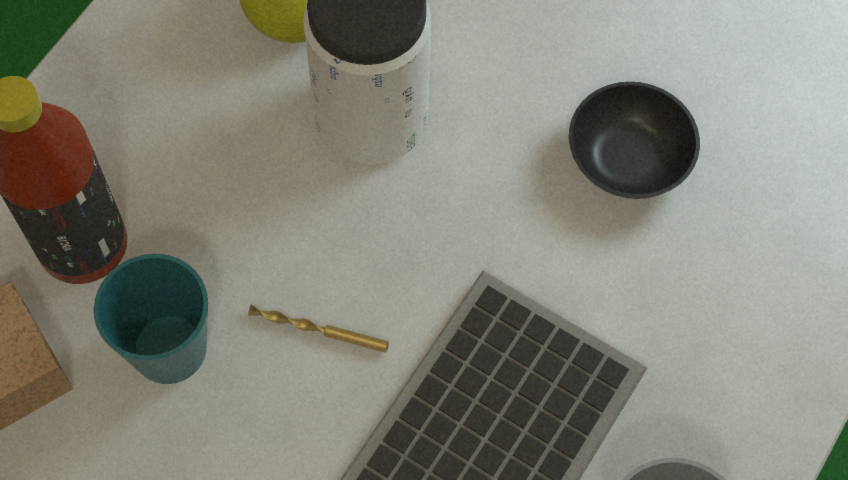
Relative to the camera, the bottle at <57, 187> sits at a depth of 87.8 cm.
Looking through the camera, pixel <174, 8> is about 109.8 cm away.
The segment joining the bottle at <57, 187> and the bowl at <634, 140> has a length of 41.5 cm.
From pixel <589, 398> to the cup at <155, 316> it is 29.8 cm.
The estimated depth of the bowl at <634, 140> from the camera is 105.3 cm.
Judging by eye, the cup at <155, 316> is 98.8 cm from the camera.
Pixel <562, 178> is at a depth of 104.4 cm.
From where the picture was taken, pixel <589, 398> is about 95.9 cm away.
